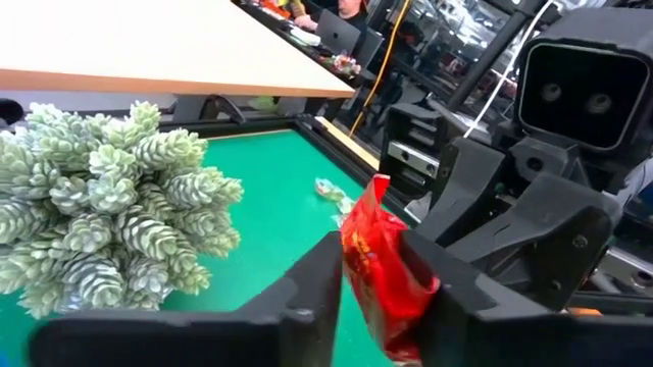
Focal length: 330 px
Question: Is the surface at (405, 219) nearer the camera than the surface at (441, 165) is?
Answer: no

Question: the camera and the surface at (618, 154) more than 300 millimeters apart?
Answer: no

Question: Judging from the image, how far is the surface at (421, 226) from the surface at (538, 231)? Reply in plain English.
Answer: The surface at (421, 226) and the surface at (538, 231) are 43 millimeters apart.

Question: I need to know: is the surface at (402, 92) nearer the camera than the surface at (421, 226) is?
Answer: no

Question: Who's closer to the camera, the surface at (538, 231) or the surface at (106, 81)? Reply in plain English.
Answer: In this photo, of the surface at (538, 231) and the surface at (106, 81), the one closer to the camera is the surface at (538, 231).

Question: The surface at (106, 81) to the surface at (405, 219), how far? Reply in plain English.
Answer: A straight line from the surface at (106, 81) to the surface at (405, 219) would be 504 millimeters long.

Question: how far apart the surface at (618, 154) and the surface at (441, 165)
Reply in plain English.
Answer: The segment joining the surface at (618, 154) and the surface at (441, 165) has a length of 74 millimeters.

